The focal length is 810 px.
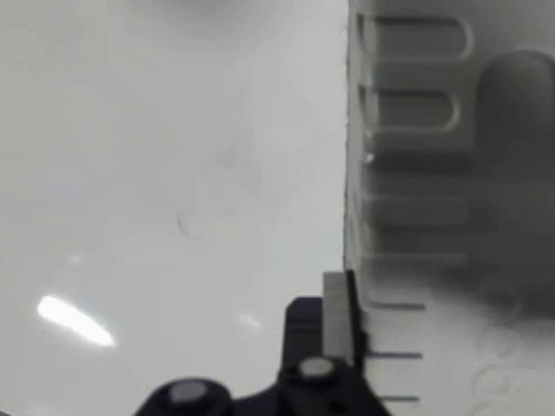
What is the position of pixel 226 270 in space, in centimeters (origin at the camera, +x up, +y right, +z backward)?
(-3.6, -2.8, -46.1)

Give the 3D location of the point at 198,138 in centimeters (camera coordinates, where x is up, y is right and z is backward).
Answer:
(3.8, -4.2, -45.0)

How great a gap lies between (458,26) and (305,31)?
0.338 m

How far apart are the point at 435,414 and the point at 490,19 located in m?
0.074

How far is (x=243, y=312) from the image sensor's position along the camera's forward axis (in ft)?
1.529

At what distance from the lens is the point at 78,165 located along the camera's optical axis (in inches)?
17.07

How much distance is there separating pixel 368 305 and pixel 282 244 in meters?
0.323

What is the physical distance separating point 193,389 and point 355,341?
37mm

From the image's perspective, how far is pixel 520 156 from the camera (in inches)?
5.45

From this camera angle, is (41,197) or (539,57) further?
(41,197)

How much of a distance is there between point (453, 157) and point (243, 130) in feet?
1.065

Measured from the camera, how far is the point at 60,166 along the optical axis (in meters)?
0.432

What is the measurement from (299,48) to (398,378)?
0.335m

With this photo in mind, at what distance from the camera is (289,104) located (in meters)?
0.463

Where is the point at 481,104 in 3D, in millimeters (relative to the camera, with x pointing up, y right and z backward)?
(18, 35, -136)

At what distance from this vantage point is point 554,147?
0.138 metres

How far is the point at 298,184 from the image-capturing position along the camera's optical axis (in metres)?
0.468

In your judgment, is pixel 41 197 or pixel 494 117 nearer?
pixel 494 117

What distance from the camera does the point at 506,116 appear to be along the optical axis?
137 mm

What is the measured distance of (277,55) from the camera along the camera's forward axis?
0.459 meters
